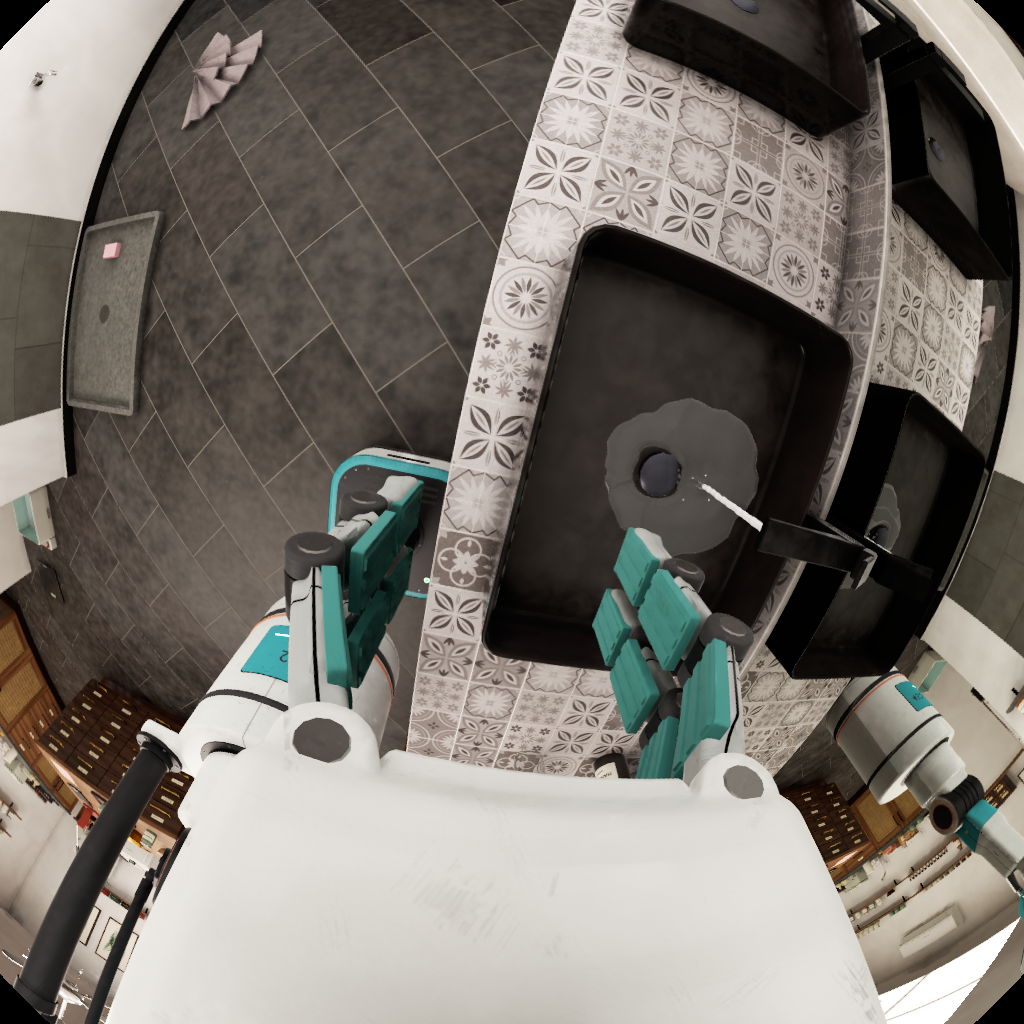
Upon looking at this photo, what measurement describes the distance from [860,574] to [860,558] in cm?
5.9

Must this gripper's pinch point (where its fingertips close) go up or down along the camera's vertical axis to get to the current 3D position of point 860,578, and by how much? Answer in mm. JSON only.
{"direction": "down", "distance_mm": 50}

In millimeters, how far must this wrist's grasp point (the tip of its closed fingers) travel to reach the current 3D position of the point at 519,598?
497

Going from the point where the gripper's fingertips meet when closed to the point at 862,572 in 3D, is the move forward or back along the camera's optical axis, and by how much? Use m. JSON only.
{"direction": "forward", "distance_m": 0.196}

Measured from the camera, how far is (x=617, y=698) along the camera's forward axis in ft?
0.418

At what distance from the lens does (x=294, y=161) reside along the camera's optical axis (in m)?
0.982

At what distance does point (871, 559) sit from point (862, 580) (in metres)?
0.027

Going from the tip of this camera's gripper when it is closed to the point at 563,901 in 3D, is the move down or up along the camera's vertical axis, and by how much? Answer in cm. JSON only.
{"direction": "down", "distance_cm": 1.6}

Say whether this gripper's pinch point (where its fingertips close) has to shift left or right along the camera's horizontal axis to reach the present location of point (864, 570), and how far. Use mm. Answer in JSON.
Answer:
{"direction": "right", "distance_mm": 389}

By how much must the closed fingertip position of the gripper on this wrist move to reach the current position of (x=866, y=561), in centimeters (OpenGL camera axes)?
(39.1, -3.1, -19.3)

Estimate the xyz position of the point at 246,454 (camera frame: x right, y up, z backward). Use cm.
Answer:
(-102.8, 22.3, -137.4)

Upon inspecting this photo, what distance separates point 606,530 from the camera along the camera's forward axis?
0.596m

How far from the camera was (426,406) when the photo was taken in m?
1.347

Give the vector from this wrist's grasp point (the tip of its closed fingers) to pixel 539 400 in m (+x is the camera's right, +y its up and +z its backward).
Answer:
(0.028, 0.141, -0.278)

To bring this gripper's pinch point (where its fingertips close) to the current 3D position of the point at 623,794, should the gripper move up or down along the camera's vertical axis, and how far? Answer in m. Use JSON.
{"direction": "down", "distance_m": 0.016}

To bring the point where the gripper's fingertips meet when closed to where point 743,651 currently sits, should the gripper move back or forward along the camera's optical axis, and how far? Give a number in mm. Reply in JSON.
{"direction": "back", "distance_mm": 57}

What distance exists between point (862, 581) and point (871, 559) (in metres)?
0.029

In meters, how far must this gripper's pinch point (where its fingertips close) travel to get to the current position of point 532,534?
0.448

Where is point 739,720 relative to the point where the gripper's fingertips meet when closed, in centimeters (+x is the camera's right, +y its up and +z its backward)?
(4.6, -1.9, 7.8)

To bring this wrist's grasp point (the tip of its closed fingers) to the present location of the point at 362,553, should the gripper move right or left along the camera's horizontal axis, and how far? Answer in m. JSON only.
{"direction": "left", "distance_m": 0.036}
